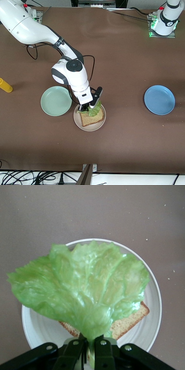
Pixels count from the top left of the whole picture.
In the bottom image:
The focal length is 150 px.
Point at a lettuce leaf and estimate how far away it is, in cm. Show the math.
Pixel: (79, 287)
Edge pixels: (38, 258), (136, 311)
Apparent span = √((136 - 38)² + (311 - 258)²) = 111 px
Actual span ≈ 9.5 cm
Distance from the camera = focal length · actual span / apparent span = 150 · 9.5 / 111 = 12.8 cm
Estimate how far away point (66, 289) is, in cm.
11.9
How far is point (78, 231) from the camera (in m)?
0.24
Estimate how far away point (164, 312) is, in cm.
26.7
